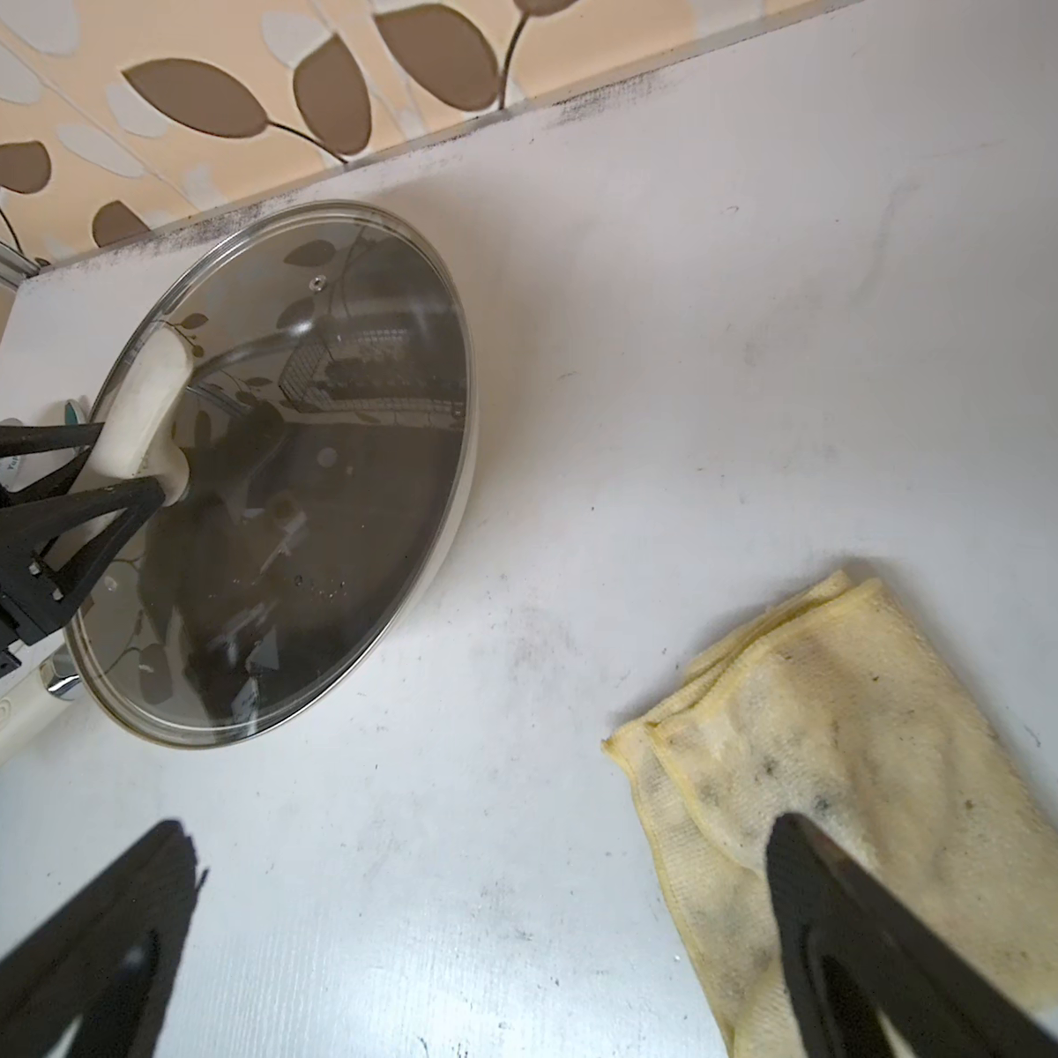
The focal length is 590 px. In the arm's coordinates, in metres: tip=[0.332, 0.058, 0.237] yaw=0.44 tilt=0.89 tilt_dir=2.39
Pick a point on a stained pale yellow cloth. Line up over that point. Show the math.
Stained pale yellow cloth: at (891, 778)
Going straight down, the gripper lands at: (654, 787)
Error right in the image ≈ 0.095 m
Error up in the image ≈ 0.006 m
Image right, in the arm's axes = (cos(yaw), sin(yaw)) = (cos(0.44), sin(0.44)) = (0.905, 0.426)
Image up, in the arm's axes = (-sin(yaw), cos(yaw)) = (-0.426, 0.905)
Move = error right × image right + error up × image up = 0.095 × (0.905, 0.426) + 0.006 × (-0.426, 0.905) = (0.083, 0.046) m
Target = tip + move = (0.332, 0.058) + (0.083, 0.046) = (0.415, 0.104) m
Length of the move = √(0.083² + 0.046²) = 0.095 m
Already lined up (within 0.02 m)? 0.095 ≥ 0.02, so no
